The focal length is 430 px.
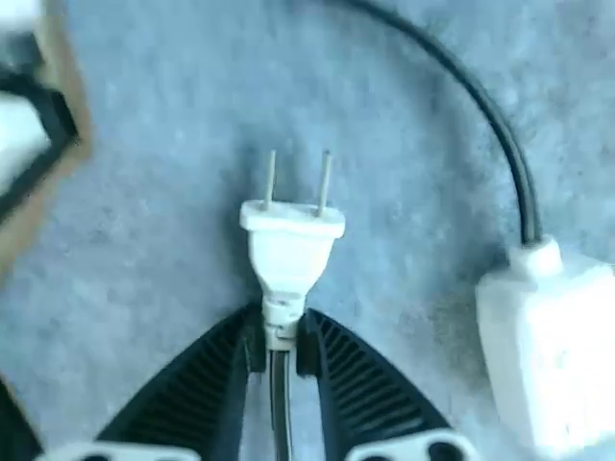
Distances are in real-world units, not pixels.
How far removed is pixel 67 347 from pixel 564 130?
13.8 cm

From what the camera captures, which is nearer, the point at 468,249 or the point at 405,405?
the point at 405,405

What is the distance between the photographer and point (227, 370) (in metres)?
0.095

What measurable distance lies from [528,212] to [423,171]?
0.026 m

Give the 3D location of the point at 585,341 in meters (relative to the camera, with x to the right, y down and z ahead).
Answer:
(0.060, 0.025, 0.098)

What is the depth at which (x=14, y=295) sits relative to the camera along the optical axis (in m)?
0.114

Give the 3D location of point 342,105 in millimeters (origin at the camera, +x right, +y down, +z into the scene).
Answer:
(5, -28, 97)

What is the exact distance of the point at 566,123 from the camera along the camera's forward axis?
0.098m

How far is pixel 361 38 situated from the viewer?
0.093 m

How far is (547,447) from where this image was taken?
108 millimetres

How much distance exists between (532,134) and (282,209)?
0.196 feet

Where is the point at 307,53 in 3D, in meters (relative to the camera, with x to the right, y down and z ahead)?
(-0.002, -0.038, 0.094)

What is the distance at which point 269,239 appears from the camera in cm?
9.9

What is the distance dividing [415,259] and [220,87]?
6.3 cm

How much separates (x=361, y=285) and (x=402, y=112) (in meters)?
0.045

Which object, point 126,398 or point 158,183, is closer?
point 158,183

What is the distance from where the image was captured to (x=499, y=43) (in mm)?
93

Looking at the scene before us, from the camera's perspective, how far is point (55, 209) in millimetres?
106

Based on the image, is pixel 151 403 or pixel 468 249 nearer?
pixel 151 403

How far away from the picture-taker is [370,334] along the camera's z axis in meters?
0.119
